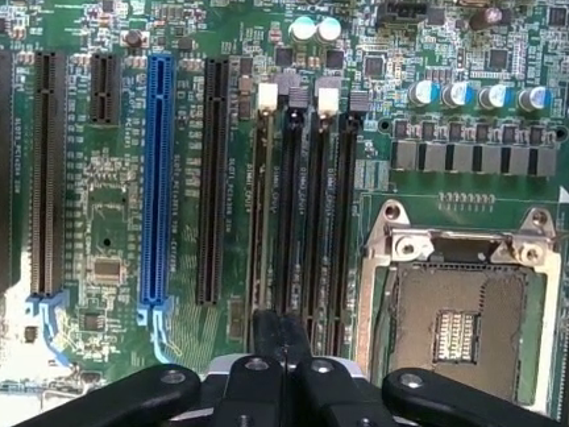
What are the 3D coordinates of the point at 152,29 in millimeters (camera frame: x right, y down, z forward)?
(-48, -67, 182)

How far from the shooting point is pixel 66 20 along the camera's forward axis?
0.179 meters

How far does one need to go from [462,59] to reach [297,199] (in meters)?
0.080

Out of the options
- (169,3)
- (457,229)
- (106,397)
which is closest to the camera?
(106,397)

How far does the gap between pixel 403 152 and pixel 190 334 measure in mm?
105

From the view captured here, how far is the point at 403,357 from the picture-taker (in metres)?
0.207

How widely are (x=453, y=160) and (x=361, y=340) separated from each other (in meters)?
0.076

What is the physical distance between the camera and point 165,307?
0.189m

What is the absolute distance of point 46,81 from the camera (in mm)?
174

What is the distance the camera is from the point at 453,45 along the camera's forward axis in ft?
0.635

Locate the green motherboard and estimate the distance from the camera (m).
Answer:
(378,19), 0.187 m

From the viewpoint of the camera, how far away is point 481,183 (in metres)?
0.202

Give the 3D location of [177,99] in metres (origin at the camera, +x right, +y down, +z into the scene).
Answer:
(-0.040, -0.042, 0.187)

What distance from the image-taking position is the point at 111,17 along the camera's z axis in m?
0.180

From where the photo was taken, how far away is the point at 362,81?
19.2 centimetres

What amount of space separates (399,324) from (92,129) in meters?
0.137

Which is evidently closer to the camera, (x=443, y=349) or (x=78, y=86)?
(x=78, y=86)

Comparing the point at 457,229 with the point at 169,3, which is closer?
the point at 169,3
